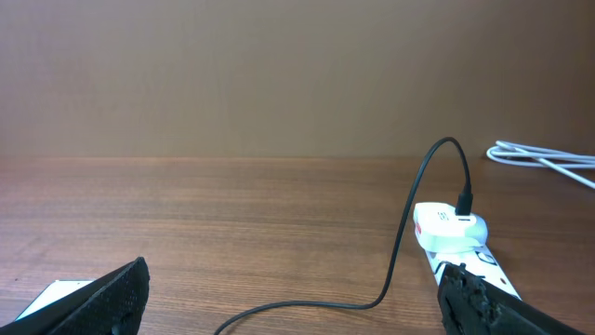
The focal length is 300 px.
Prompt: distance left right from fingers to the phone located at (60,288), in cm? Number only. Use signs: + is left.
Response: 26.4

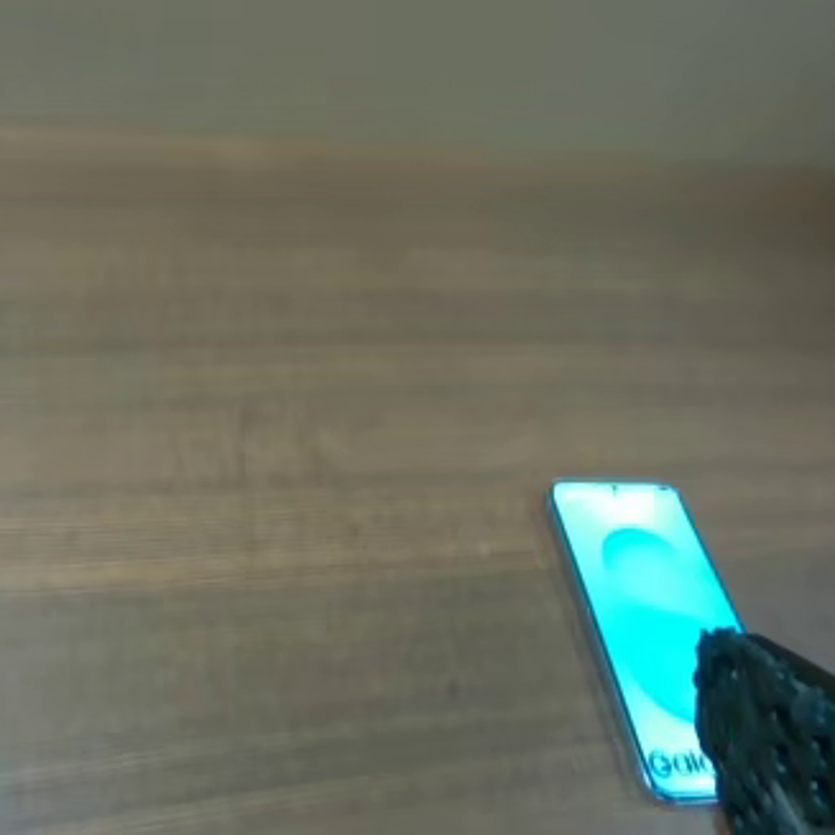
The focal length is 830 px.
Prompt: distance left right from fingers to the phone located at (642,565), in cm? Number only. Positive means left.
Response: -14.3

